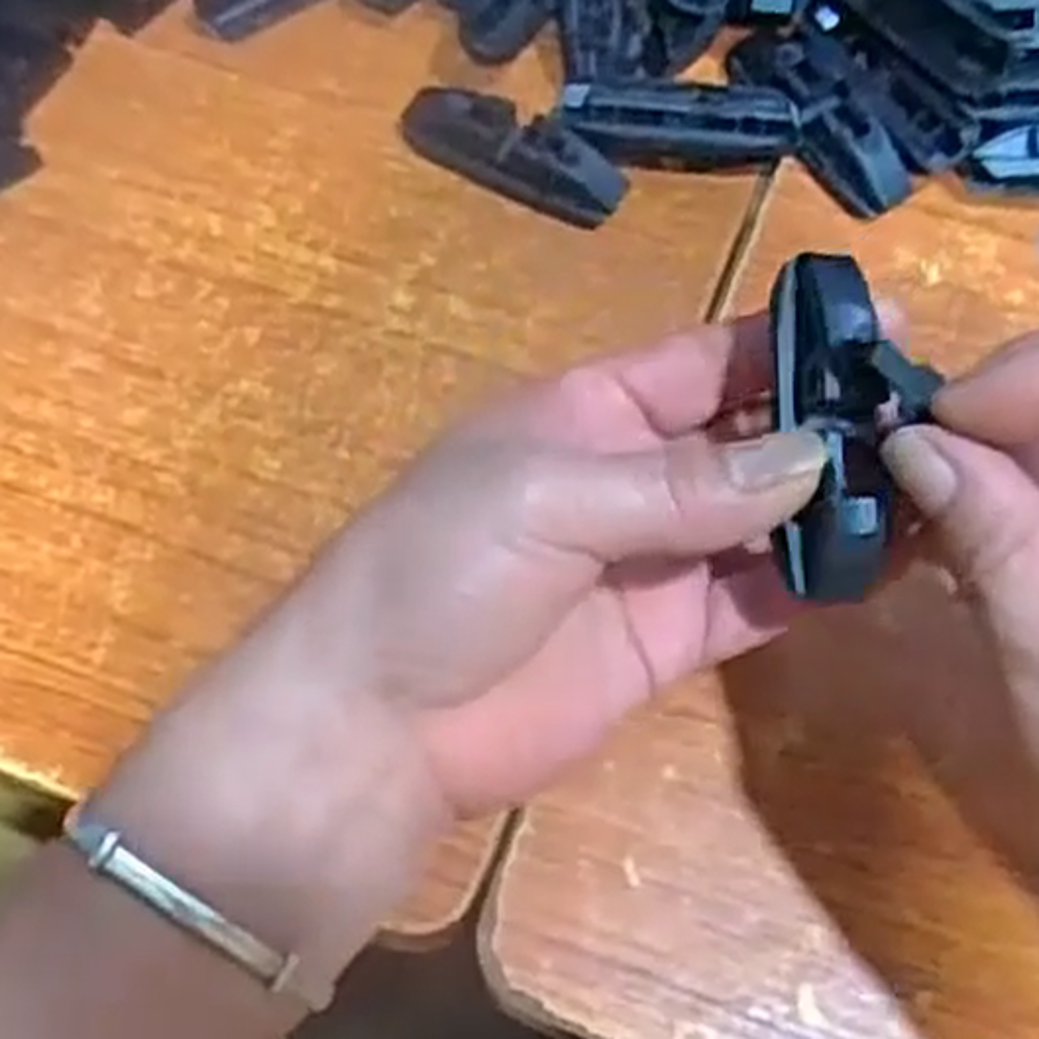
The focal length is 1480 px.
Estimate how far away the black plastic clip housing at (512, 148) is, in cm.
45.2
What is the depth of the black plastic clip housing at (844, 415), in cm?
30.6
